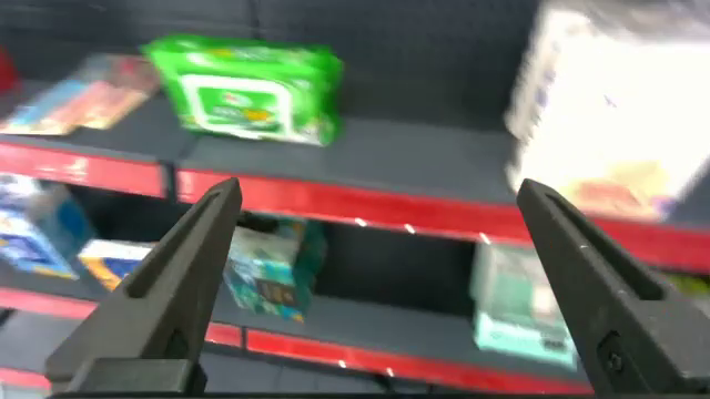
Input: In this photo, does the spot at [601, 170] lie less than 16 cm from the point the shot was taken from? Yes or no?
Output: no
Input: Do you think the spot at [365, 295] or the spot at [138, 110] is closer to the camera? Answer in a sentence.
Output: In this photo, of the spot at [365, 295] and the spot at [138, 110], the one closer to the camera is the spot at [138, 110].
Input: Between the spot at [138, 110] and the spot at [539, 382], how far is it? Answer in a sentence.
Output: The distance separating the spot at [539, 382] and the spot at [138, 110] is roughly 78.6 cm.
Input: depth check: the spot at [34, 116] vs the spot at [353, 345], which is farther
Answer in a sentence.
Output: Between the spot at [34, 116] and the spot at [353, 345], the more distant from the lens is the spot at [353, 345].
